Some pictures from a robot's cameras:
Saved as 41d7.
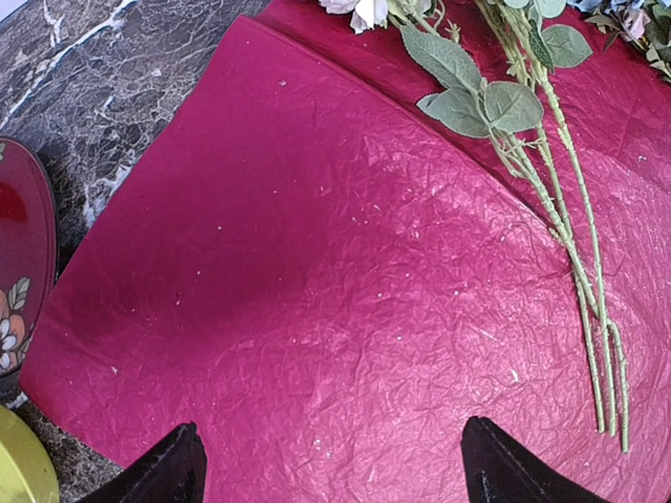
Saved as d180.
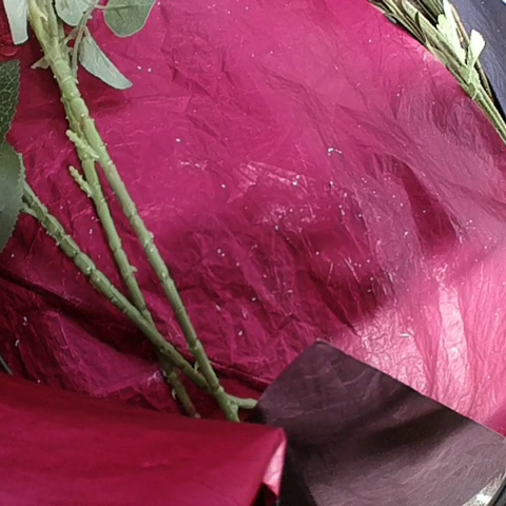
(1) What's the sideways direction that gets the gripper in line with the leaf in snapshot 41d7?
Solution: right
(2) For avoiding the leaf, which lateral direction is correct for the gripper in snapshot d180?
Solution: right
